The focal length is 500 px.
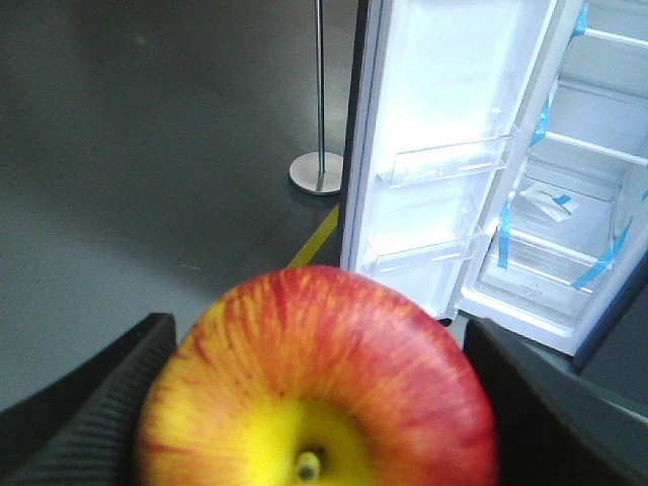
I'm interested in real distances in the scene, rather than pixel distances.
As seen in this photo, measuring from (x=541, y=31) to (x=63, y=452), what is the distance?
97.9 centimetres

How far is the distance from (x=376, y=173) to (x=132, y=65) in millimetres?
2228

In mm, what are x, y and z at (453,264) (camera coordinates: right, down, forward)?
(346, 98, 1318)

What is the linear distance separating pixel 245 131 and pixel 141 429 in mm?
2293

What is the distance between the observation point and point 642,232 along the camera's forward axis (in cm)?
114.1

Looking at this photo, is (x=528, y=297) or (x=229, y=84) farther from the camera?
(x=229, y=84)

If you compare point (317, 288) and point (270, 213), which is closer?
point (317, 288)

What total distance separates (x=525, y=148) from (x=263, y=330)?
3.946ft

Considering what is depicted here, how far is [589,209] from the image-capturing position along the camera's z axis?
1465 millimetres

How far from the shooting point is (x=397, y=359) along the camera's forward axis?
8.9 centimetres

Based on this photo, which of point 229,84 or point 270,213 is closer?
point 270,213

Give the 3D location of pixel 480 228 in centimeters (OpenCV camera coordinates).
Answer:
(38.3, 0.2, 120.9)

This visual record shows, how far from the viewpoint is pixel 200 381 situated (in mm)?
88

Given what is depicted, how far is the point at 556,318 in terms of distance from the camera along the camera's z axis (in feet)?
4.75

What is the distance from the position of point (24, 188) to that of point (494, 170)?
5.738 feet

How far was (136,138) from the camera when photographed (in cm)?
222.4

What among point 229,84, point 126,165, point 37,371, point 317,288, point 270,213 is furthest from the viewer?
point 229,84

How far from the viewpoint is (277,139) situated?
2.27 m

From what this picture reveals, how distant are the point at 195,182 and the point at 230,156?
0.722ft

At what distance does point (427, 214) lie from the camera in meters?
1.14

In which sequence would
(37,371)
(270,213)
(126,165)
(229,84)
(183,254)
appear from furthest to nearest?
(229,84), (126,165), (270,213), (183,254), (37,371)

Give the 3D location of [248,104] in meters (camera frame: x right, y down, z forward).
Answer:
(-0.363, -0.610, 2.480)

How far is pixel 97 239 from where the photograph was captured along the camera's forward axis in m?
1.76
